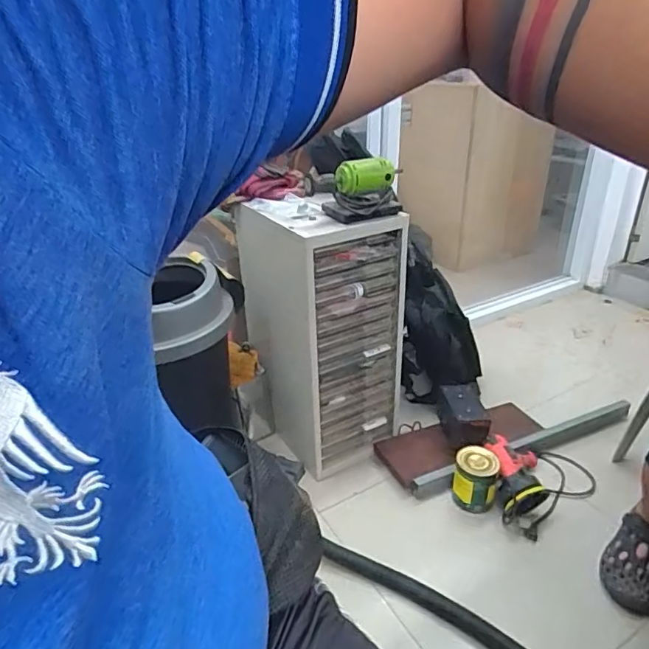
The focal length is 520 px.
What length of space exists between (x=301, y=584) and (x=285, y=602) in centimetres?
2.1

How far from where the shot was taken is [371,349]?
4.402ft

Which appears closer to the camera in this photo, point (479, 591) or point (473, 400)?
point (479, 591)

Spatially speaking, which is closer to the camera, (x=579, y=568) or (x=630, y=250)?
(x=579, y=568)

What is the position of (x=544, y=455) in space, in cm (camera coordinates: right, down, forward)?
(63.8, 38.0, 150.4)

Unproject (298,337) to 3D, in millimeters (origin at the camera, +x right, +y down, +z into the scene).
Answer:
(-72, 36, 1430)

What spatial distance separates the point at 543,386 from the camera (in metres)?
1.862

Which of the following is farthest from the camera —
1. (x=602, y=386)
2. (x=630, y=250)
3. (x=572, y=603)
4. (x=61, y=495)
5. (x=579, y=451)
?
(x=630, y=250)

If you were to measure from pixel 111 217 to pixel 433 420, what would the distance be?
5.191 feet

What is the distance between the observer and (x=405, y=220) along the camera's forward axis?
1.205m

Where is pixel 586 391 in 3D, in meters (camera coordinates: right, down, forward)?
(0.919, 0.234, 1.819)

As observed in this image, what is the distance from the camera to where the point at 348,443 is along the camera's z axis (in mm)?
1440

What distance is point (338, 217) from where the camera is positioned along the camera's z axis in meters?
1.163

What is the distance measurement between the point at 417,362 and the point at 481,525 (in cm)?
55.6

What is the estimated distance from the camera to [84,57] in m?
0.159

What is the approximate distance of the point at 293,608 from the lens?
1.440 ft

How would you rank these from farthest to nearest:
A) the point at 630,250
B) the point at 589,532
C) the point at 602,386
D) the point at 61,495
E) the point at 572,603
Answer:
1. the point at 630,250
2. the point at 602,386
3. the point at 589,532
4. the point at 572,603
5. the point at 61,495

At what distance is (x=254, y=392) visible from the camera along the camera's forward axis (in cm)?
147.7

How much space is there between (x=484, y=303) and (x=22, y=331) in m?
2.278

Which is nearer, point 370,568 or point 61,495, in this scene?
point 61,495

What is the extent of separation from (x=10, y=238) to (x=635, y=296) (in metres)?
2.668

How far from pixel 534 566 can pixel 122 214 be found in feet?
4.214

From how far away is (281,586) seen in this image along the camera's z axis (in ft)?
1.463
